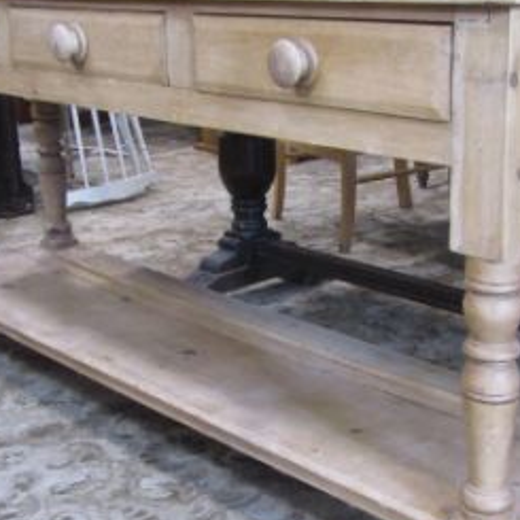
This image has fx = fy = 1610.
Question: At what distance from the camera does the drawer front at x=327, y=62 appear in m?
Answer: 2.04 metres

Question: Give me the range from the camera to the shelf plank. (Unit: m)
Answer: 2.55 metres

